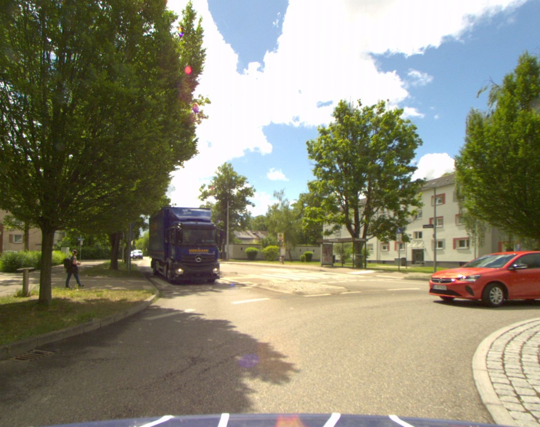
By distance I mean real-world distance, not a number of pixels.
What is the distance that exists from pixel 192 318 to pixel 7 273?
631 inches

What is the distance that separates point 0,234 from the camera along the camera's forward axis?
25.8m

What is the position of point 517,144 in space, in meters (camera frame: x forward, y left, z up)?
(16.05, -10.33, 2.81)

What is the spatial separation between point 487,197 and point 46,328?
17.9m

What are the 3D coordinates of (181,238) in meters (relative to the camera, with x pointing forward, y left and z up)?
(16.27, 4.66, -1.28)

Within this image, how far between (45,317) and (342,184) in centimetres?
2799

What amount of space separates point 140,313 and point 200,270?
709 centimetres

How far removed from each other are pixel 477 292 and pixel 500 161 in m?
9.49

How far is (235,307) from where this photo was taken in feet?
31.0

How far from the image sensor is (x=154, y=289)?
13.7 meters

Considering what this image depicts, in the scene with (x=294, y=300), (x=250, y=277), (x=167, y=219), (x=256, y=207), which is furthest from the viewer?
(x=256, y=207)

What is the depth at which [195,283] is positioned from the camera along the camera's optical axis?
54.2 feet

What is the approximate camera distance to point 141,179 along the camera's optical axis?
6655 mm

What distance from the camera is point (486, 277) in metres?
9.32

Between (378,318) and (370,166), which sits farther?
(370,166)

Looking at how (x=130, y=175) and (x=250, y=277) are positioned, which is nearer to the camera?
(x=130, y=175)

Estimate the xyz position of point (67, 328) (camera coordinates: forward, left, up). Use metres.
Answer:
(5.93, 4.12, -2.32)

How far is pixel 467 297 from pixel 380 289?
5.88m

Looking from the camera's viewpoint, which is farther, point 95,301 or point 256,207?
point 256,207

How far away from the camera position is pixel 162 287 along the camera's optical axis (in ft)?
49.2

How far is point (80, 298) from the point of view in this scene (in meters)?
9.53

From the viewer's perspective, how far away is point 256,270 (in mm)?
27625

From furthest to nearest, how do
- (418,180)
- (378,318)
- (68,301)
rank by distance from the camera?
(418,180) > (68,301) > (378,318)
